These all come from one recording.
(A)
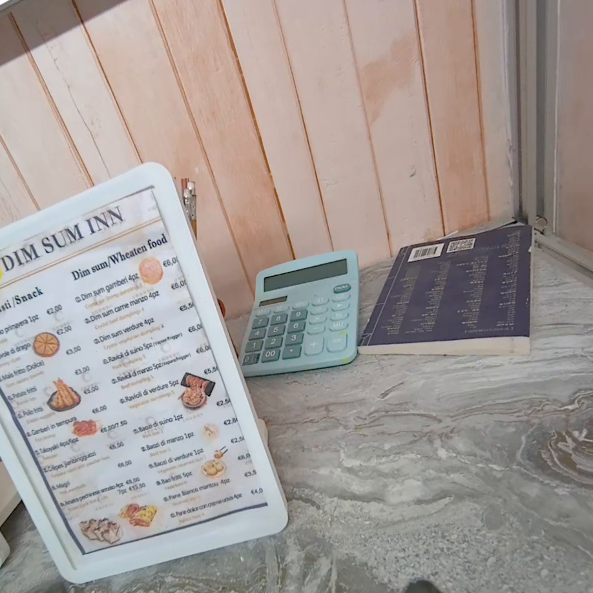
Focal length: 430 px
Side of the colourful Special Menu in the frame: left.
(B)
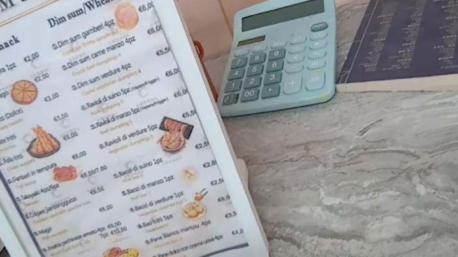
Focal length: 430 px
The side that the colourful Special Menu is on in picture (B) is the left.
